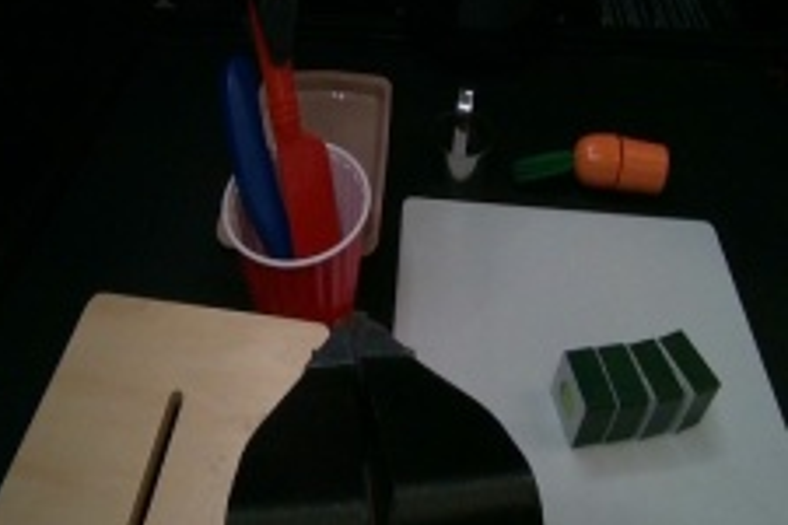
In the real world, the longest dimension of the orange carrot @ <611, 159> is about 7.5 centimeters.
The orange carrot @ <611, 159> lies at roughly 47.7 centimeters from the camera.
